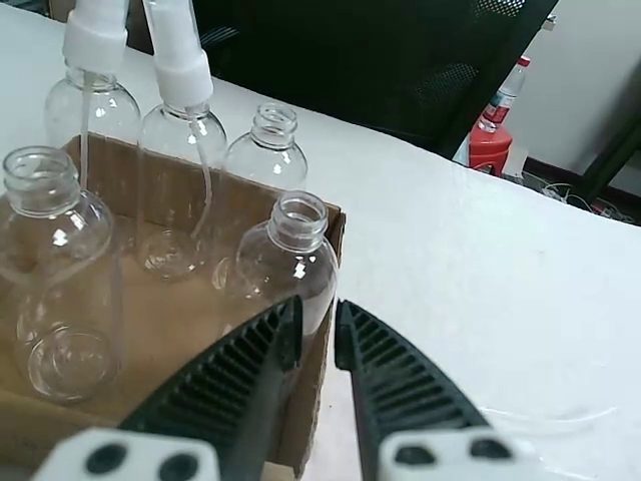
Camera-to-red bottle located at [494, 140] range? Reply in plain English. 1.39 m from the camera.
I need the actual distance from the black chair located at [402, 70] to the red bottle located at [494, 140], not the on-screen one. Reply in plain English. About 0.94 m, straight-line.
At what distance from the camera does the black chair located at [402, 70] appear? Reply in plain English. 0.55 m, roughly.
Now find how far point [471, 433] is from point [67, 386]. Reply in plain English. roughly 0.17 m
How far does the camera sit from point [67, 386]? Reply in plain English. 0.19 m, roughly.
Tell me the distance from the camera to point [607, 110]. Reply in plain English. That's 2.05 m.
